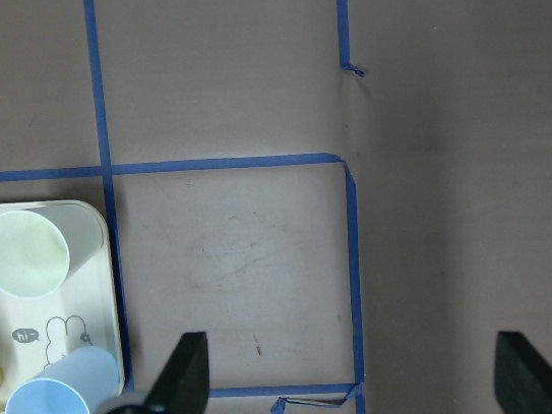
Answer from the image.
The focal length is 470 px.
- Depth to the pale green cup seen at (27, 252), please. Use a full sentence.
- From the viewpoint of this photo, the pale green cup seen at (27, 252) is 43.9 cm away.
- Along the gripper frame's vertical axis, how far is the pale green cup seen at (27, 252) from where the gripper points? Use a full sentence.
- The TCP, moving up or down in the gripper's frame to center on the pale green cup seen at (27, 252), needs to go 4.9 cm down.
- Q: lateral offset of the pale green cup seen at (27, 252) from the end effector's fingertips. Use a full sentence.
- The sideways correction needed to align the end effector with the pale green cup seen at (27, 252) is 28.7 cm to the left.
